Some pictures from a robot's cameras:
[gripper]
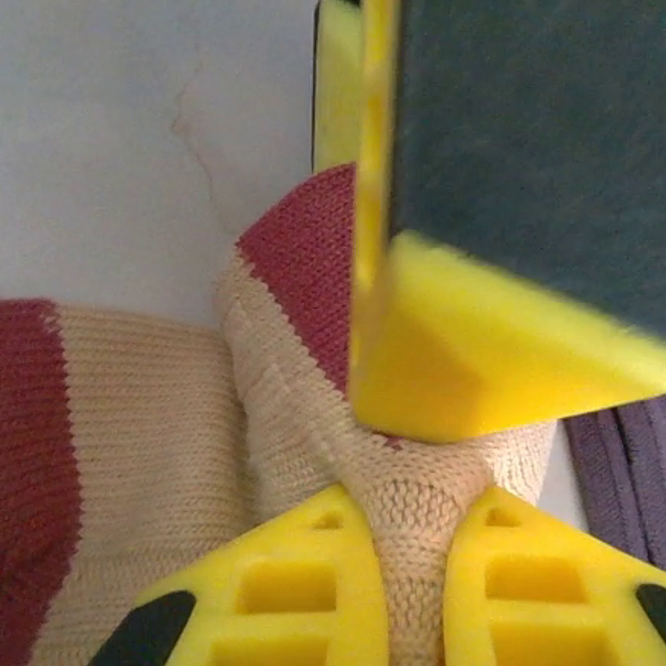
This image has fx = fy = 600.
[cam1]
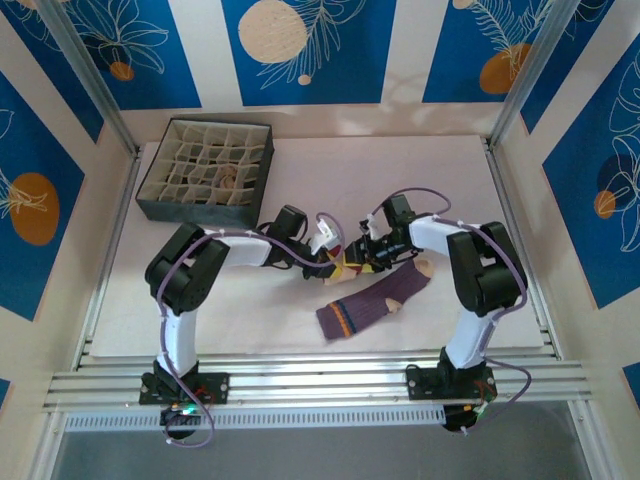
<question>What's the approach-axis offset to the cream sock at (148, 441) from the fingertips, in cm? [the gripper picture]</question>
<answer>about 1.1cm</answer>
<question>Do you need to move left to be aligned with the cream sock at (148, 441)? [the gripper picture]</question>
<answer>yes</answer>
